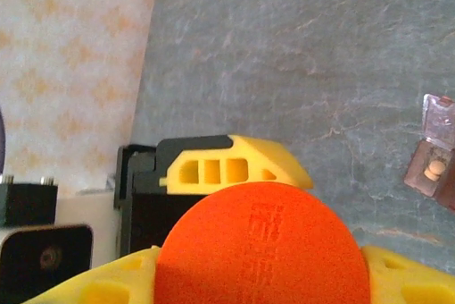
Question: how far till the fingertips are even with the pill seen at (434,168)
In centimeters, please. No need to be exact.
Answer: Around 15 cm.

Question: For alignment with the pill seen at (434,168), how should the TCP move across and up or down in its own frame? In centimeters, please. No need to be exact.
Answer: Right by 12 cm / down by 6 cm.

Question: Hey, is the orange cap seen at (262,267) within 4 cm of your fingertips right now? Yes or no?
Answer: Yes.

